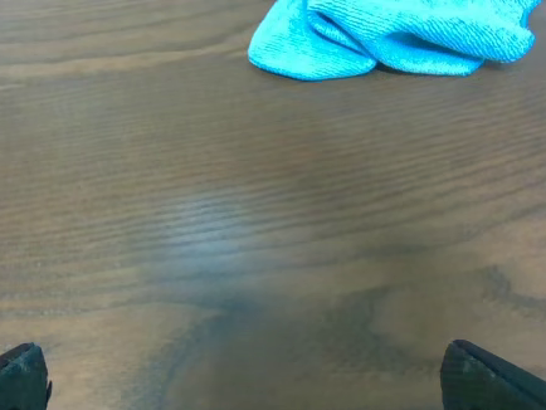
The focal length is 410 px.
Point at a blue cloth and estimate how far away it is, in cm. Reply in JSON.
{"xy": [323, 39], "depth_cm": 25.9}
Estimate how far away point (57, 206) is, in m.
0.222
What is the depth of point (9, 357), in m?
0.083
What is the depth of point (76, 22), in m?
0.304
